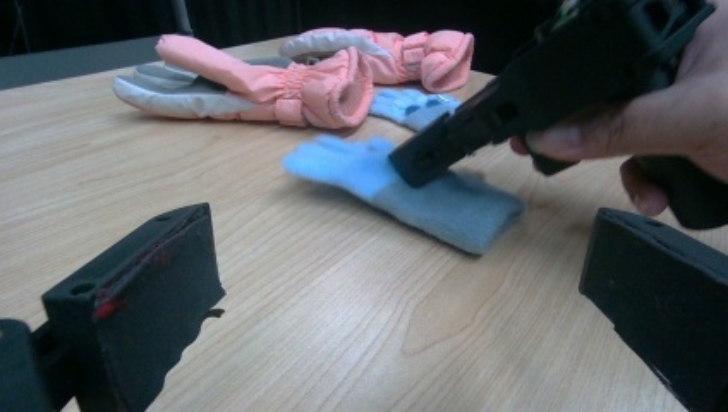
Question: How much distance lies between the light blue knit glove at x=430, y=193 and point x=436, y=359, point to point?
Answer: 9.2 centimeters or so.

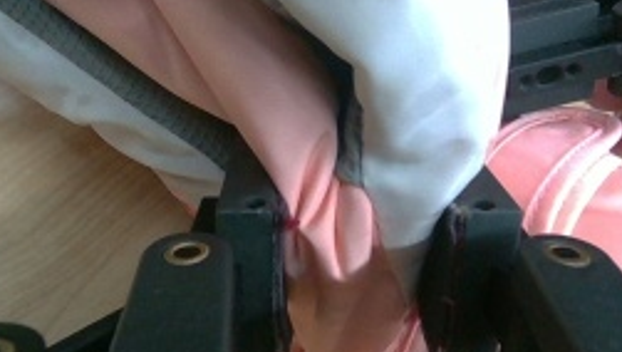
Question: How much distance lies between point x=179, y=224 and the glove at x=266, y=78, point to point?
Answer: 7.8 centimeters or so.

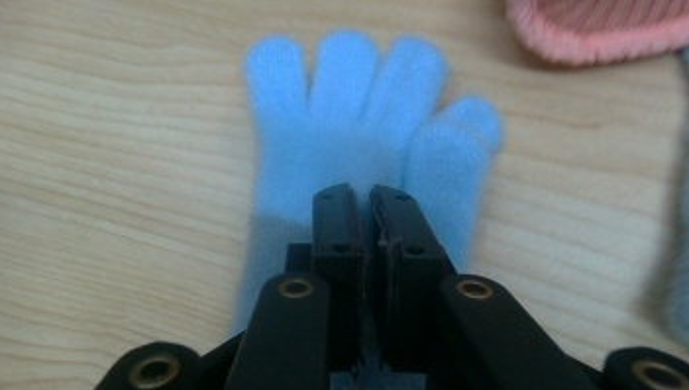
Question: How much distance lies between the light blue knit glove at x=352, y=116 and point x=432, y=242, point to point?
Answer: 4.4 centimeters or so.

